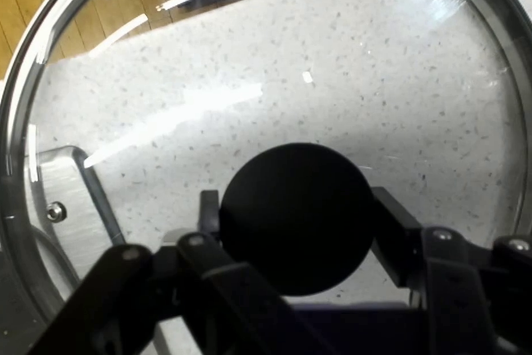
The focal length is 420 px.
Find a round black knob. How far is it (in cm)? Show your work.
Position in the image: (297, 198)
Endpoints: (239, 170), (361, 261)
Span in the image = √((361 − 239)² + (261 − 170)²) = 152 px
Actual span ≈ 5.4 cm
Depth = focal length × actual span ÷ span in the image = 420 × 5.4 ÷ 152 = 14.9 cm
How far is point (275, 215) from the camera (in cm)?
15.0
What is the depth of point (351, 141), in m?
0.222
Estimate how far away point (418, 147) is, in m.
0.223
